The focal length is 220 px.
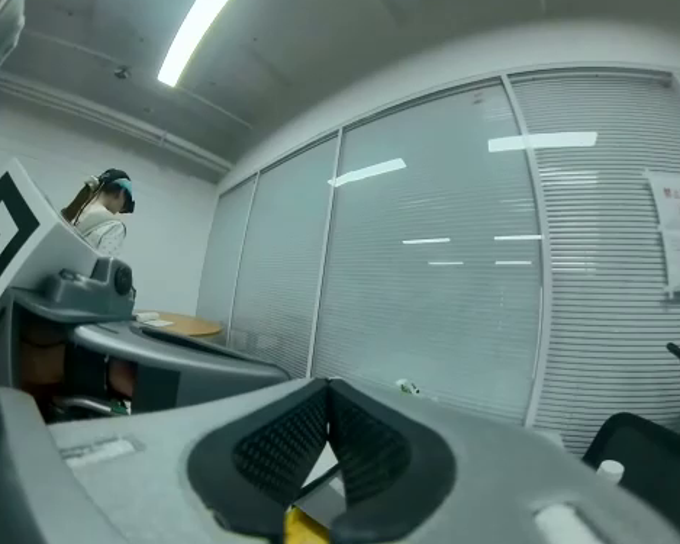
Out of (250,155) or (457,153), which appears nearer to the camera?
(457,153)

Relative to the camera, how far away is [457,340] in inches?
33.10

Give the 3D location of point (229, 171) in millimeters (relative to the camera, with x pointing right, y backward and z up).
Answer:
(-1629, -2861, 1492)

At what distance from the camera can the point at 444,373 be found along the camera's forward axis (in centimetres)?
84.2

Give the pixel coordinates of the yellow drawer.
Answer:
(293, 530)

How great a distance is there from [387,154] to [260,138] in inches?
80.70

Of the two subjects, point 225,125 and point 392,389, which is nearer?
point 392,389

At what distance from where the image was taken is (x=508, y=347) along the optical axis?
0.712 meters

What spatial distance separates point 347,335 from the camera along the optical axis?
1180mm

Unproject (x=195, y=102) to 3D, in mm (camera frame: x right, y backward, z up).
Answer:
(-1995, -2220, 2370)

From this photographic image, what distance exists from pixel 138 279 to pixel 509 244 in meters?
3.544

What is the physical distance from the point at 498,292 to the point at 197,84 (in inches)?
152.05

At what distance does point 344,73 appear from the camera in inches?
66.18

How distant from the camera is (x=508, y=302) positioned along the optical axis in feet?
2.444

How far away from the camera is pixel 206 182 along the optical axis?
2.897 metres

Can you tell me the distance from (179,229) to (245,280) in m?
1.632

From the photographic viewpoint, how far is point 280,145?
6.759ft

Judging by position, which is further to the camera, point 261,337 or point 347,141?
point 261,337
